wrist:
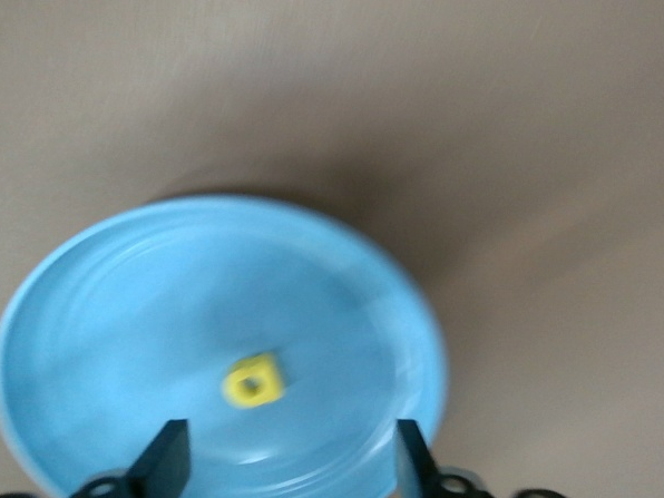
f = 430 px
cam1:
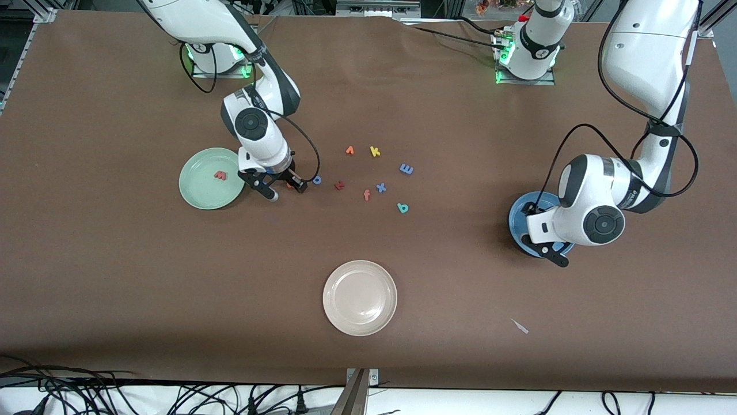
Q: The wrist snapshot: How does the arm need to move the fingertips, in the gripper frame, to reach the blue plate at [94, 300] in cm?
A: You'd move 8.8 centimeters left, 4.8 centimeters up and 2.6 centimeters forward.
